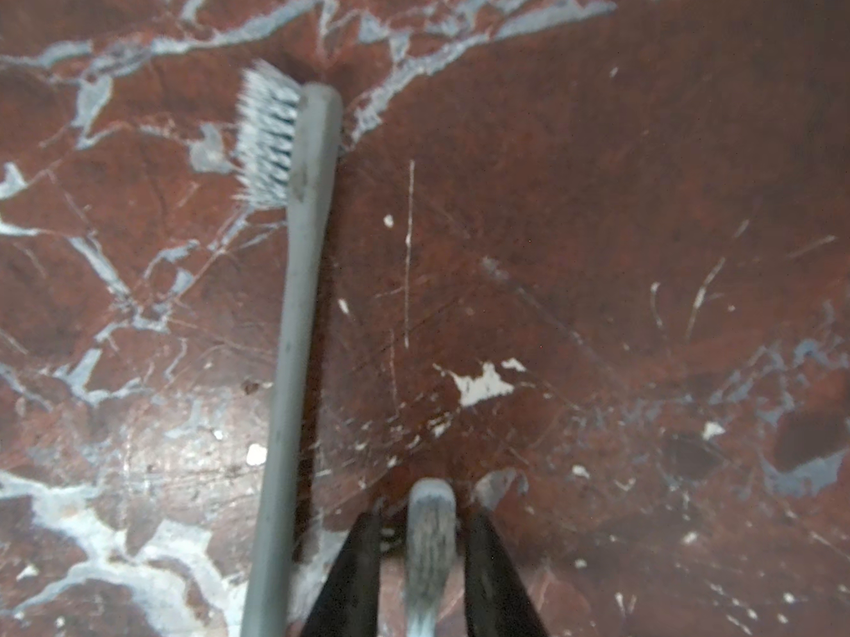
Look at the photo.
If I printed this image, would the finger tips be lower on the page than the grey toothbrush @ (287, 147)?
Yes.

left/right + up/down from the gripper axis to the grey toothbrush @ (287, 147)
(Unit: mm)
The gripper should go 25 millimeters to the left and 73 millimeters up.

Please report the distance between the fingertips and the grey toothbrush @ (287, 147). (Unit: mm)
It measures 80 millimeters.

